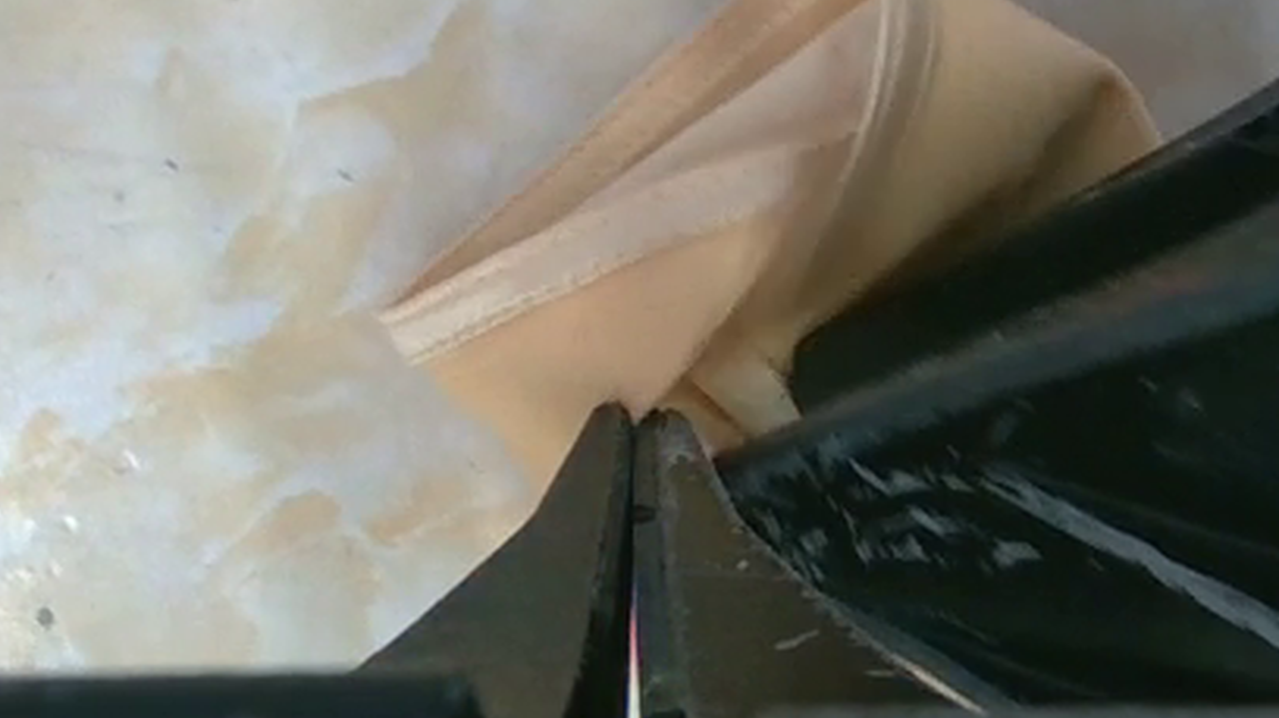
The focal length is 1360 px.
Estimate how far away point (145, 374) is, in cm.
18.5
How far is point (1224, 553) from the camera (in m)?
0.119
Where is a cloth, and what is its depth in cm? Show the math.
Location: (869, 114)
Edge pixels: (480, 417), (1021, 9)
Apparent size = √((1021 - 480)² + (417 - 9)²) = 678 px
Actual size ≈ 8.1 cm
Depth = focal length · actual size / apparent size = 1360 · 8.1 / 678 = 16.2 cm
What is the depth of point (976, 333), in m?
0.149
